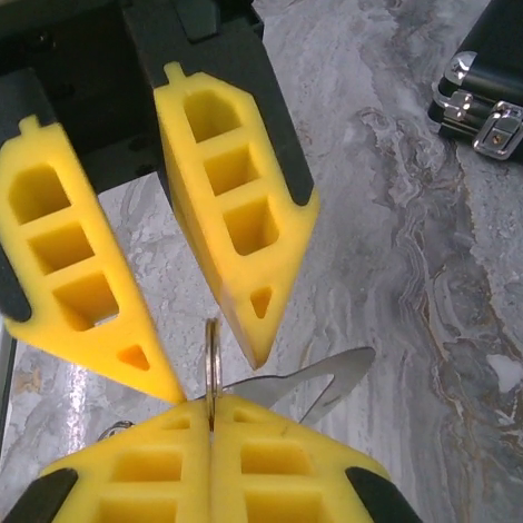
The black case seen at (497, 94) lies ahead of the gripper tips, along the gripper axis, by 23cm.
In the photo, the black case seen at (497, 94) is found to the right of the gripper.
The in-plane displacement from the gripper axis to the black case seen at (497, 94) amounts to 19cm right and 5cm up.
